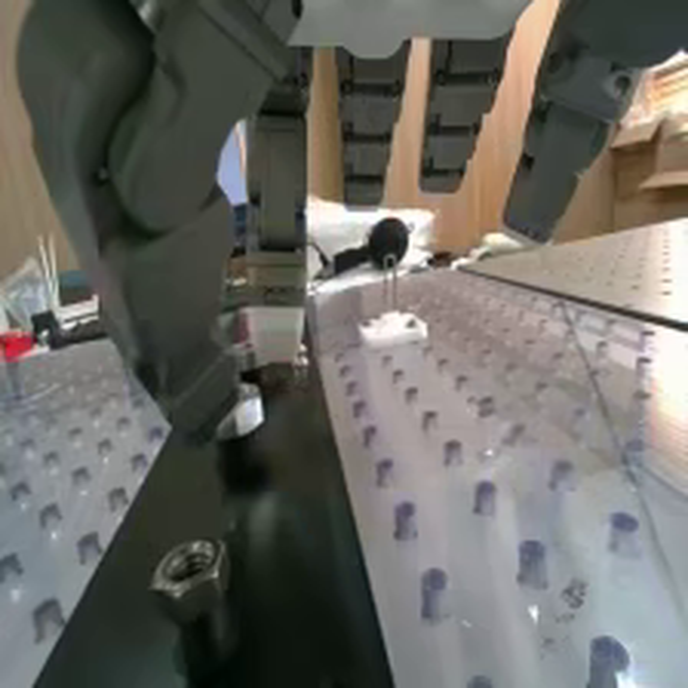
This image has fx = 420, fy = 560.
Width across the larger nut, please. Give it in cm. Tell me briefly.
Just about 1.4 cm.
